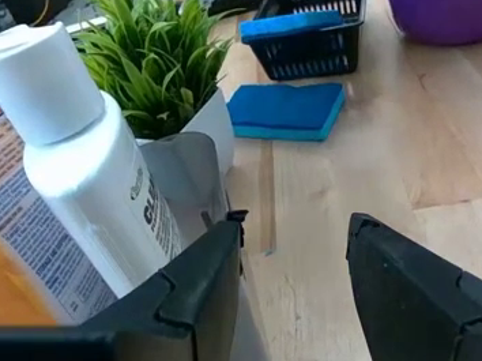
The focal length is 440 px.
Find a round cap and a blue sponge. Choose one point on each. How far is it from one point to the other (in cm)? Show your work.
Round cap: pixel (26, 63), depth ≈ 11.4 cm
Blue sponge: pixel (289, 112), depth ≈ 36.9 cm
Gap across the image ≈ 8.9 cm
Depth gap = 36.9 - 11.4 = 25.5 cm
Straight-line distance = √(gap across the image² + depth gap²) = √(8.9² + 25.5²) = 27.0 cm
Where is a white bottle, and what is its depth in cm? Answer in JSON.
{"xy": [86, 172], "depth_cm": 11.9}
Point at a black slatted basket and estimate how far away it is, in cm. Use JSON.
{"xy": [316, 53], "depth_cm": 40.2}
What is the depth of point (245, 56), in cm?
50.4
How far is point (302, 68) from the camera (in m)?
0.42
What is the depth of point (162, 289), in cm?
6.8
